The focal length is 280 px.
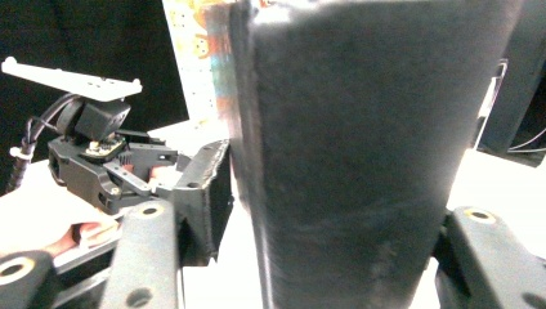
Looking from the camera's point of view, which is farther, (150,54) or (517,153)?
(517,153)

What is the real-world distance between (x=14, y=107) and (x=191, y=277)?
0.855m

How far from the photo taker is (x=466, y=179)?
355mm

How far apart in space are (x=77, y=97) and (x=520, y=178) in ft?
1.622

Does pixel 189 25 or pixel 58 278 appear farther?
pixel 189 25

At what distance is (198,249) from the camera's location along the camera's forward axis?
0.246ft

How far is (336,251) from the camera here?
6.1 cm

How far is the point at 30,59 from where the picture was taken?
0.783 metres

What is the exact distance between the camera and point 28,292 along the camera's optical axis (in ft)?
0.172

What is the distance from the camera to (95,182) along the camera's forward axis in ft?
0.694

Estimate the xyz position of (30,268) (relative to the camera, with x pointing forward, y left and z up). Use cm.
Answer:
(5.8, 5.0, -2.4)

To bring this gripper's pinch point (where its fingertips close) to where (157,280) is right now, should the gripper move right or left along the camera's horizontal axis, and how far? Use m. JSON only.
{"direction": "left", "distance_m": 0.030}

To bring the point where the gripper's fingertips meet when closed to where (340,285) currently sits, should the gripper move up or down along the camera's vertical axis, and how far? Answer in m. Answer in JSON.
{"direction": "down", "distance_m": 0.023}

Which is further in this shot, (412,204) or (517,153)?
(517,153)

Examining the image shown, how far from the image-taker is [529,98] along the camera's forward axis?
122.2 centimetres

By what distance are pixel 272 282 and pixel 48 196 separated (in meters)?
0.249

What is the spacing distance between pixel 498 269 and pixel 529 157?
204.6 centimetres

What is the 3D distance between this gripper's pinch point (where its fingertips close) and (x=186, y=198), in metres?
0.050

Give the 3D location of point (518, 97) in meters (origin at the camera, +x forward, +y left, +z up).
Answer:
(1.249, -1.111, 0.262)

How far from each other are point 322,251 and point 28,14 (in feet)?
3.404

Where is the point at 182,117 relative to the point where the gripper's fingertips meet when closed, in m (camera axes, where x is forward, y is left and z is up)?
(1.010, 0.369, 0.159)

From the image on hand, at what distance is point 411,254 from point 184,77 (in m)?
0.304

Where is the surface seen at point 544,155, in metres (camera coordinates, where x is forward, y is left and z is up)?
(1.539, -1.508, 0.001)

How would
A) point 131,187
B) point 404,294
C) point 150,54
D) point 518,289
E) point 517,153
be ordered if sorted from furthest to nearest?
point 517,153 → point 150,54 → point 131,187 → point 404,294 → point 518,289

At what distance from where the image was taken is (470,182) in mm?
349

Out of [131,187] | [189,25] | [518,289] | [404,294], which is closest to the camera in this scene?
[518,289]

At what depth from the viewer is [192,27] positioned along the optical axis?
303 millimetres
